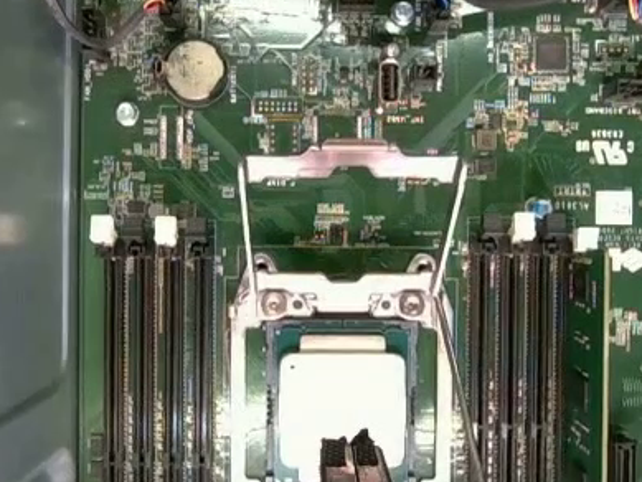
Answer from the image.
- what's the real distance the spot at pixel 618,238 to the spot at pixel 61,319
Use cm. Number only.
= 19.1
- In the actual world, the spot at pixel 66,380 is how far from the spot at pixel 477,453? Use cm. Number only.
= 14.1
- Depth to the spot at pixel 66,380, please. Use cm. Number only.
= 21.7
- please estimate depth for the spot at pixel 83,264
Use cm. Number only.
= 22.2
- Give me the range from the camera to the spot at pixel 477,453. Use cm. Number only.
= 22.4
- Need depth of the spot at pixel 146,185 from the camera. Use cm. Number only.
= 22.4
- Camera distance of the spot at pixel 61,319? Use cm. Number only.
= 21.5
